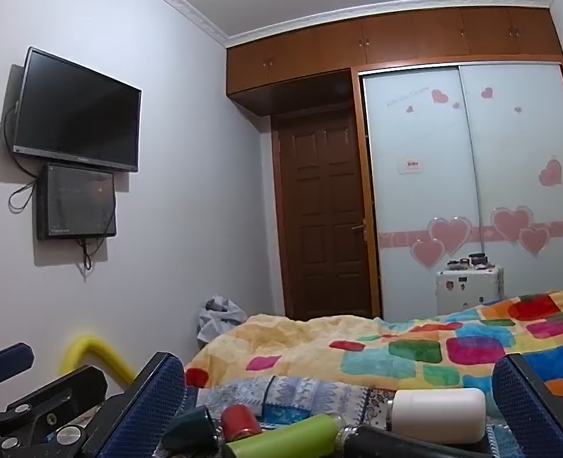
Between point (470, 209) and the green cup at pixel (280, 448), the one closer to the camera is the green cup at pixel (280, 448).
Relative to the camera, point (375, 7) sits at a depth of 2.27 m.
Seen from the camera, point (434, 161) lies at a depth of 2.20 m.
